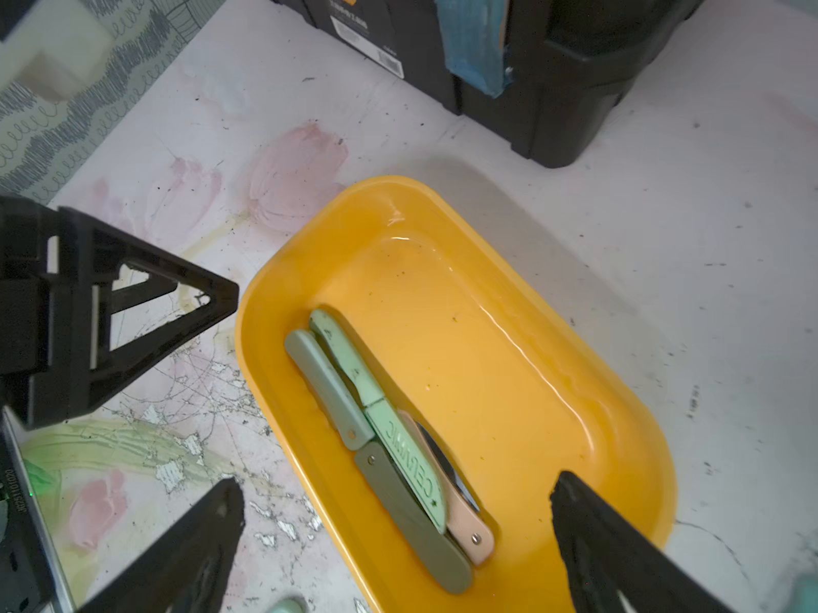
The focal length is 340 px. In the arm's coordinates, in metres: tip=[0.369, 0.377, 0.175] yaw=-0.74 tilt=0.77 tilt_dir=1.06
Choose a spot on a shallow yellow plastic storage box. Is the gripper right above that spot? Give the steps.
Shallow yellow plastic storage box: pixel (474, 356)
Spot straight below the gripper: (442, 444)
Offset right in the picture ≈ 0.025 m
Offset up in the picture ≈ 0.055 m
Picture right, in the arm's axes = (cos(yaw), sin(yaw)) = (cos(-0.74), sin(-0.74)) = (0.738, -0.674)
Picture up, in the arm's axes = (-sin(yaw), cos(yaw)) = (0.674, 0.738)
Move = offset right × picture right + offset up × picture up = 0.025 × (0.738, -0.674) + 0.055 × (0.674, 0.738) = (0.056, 0.024) m
Target = tip + move = (0.369, 0.377) + (0.056, 0.024) = (0.425, 0.401) m
Distance to move = √(0.056² + 0.024²) = 0.061 m
Lined up (within 0.02 m)? 0.061 ≥ 0.02, so no
